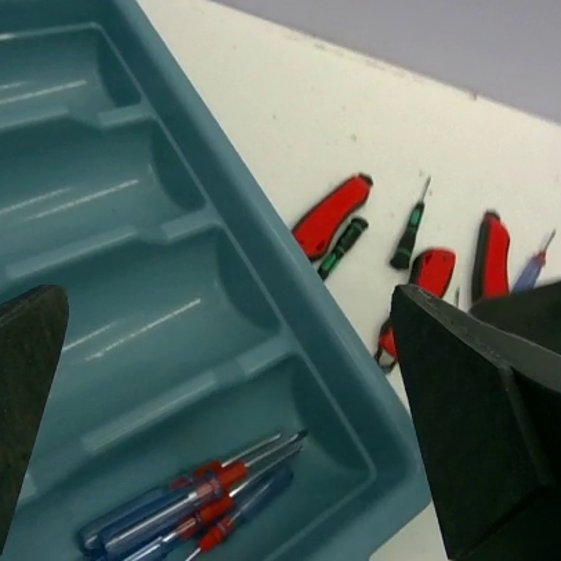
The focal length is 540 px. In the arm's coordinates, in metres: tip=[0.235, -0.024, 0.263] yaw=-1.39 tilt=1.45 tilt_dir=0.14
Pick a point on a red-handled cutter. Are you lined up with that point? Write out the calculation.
Red-handled cutter: at (330, 213)
Where the gripper would land if lowered straight down: (135, 446)
Gap right in the picture ~ 0.170 m
Gap up in the picture ~ 0.232 m
Picture right, in the arm's axes = (cos(yaw), sin(yaw)) = (cos(-1.39), sin(-1.39)) = (0.180, -0.984)
Picture up, in the arm's axes = (-sin(yaw), cos(yaw)) = (0.984, 0.180)
Move = gap right * picture right + gap up * picture up = 0.170 * (0.180, -0.984) + 0.232 * (0.984, 0.180) = (0.259, -0.126) m
Target = tip + move = (0.235, -0.024) + (0.259, -0.126) = (0.494, -0.150) m
Length of the move = sqrt(0.259**2 + (-0.126)**2) = 0.288 m
Lined up (within 0.02 m)? 0.288 >= 0.02, so no
